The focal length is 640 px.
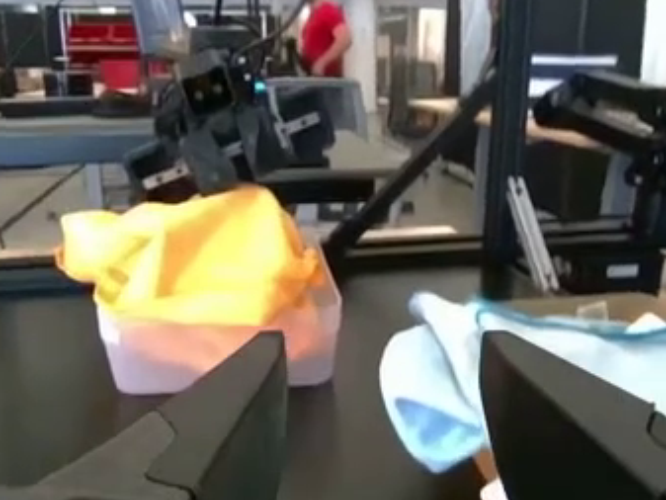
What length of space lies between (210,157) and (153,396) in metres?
0.203

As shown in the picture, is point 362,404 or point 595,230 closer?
point 362,404

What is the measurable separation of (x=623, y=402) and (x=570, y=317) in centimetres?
44.1

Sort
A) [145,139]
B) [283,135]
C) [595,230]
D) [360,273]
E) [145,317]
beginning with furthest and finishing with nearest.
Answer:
[145,139] > [595,230] > [360,273] > [283,135] > [145,317]

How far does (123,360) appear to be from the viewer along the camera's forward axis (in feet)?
1.580

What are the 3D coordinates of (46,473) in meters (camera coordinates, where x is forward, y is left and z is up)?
(0.402, 0.181, -0.141)

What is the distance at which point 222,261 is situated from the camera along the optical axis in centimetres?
48.6

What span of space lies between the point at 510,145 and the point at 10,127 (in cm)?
80.3

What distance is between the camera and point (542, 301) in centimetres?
49.4

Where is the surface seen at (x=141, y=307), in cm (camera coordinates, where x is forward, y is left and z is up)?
(45.9, 13.8, -4.1)

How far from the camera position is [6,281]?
0.724 meters

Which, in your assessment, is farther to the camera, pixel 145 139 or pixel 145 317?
pixel 145 139

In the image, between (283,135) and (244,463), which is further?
(283,135)

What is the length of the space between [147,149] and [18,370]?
21.7 cm

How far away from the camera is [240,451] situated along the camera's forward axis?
7.1cm

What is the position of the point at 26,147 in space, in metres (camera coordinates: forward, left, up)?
(1.049, 0.507, 0.170)

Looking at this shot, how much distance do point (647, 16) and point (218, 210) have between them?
4175 millimetres

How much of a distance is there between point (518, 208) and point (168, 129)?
1.410 feet

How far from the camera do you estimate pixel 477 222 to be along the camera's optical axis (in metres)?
0.939

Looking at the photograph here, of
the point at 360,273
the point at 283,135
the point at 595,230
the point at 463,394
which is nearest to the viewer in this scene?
the point at 463,394

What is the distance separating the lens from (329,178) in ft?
3.677

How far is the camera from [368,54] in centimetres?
497.6

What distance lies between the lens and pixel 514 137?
2.593 ft
